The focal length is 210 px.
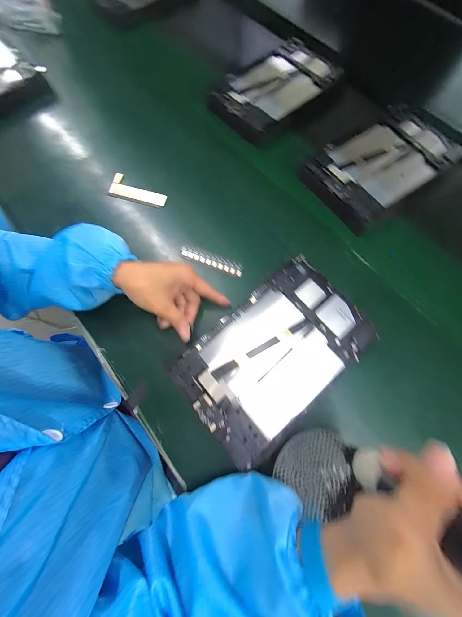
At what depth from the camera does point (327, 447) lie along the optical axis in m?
0.260

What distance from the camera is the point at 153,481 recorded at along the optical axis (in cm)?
32.4

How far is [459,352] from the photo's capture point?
0.998 ft

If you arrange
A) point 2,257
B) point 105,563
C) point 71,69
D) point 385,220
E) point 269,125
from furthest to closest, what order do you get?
point 71,69 → point 269,125 → point 385,220 → point 2,257 → point 105,563

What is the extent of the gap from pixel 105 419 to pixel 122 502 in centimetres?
9.6

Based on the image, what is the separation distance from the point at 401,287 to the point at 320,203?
0.186 metres

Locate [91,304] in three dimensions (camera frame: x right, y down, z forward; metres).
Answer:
(-0.172, -0.005, 0.264)

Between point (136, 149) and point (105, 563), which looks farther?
point (136, 149)

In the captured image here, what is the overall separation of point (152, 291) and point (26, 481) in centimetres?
19.5

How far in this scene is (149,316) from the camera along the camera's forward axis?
1.051 feet

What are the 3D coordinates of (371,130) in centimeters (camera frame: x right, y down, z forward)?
(25.0, -31.6, 38.0)

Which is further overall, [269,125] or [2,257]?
[269,125]

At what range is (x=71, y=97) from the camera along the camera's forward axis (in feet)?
1.944

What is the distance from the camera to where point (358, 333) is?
0.896 ft

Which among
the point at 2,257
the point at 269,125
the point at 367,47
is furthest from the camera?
the point at 367,47

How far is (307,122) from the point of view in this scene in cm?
41.7

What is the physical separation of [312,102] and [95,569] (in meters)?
0.702

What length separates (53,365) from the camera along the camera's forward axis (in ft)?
0.880

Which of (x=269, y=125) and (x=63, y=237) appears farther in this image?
(x=269, y=125)

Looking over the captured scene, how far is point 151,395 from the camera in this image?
1.010 ft

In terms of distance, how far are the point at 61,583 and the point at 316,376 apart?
29.3 centimetres

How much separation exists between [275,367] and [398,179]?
14.37 inches

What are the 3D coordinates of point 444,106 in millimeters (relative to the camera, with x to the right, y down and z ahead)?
(681, -644, 681)
